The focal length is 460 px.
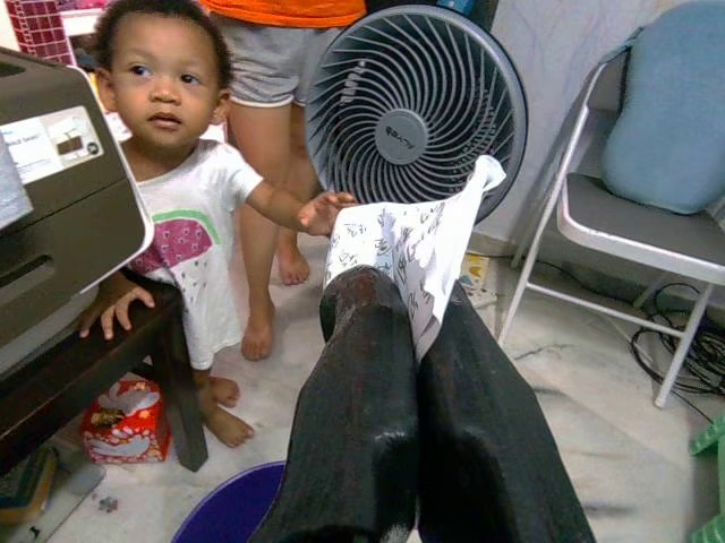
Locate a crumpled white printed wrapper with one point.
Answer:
(412,241)

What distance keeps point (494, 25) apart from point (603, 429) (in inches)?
40.66

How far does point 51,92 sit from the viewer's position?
43.0 centimetres

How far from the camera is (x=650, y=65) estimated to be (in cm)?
103.4

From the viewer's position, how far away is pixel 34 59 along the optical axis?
1.525ft

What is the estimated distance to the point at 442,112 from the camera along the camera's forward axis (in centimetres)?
49.8

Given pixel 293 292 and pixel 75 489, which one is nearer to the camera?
pixel 75 489

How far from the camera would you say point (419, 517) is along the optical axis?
0.066 metres

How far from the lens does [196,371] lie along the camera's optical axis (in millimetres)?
809

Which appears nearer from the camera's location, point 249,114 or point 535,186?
point 249,114

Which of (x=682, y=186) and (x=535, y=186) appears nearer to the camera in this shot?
(x=682, y=186)

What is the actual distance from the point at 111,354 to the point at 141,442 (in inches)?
14.54

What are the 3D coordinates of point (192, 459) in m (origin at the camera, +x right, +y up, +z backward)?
(-0.317, -0.354, -0.856)

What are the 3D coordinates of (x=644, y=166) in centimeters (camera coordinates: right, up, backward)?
(65.9, 24.1, -107.9)

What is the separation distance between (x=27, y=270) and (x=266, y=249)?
0.666m

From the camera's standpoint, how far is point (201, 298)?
68.0 cm

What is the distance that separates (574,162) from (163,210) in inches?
41.84

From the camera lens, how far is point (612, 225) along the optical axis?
993 mm
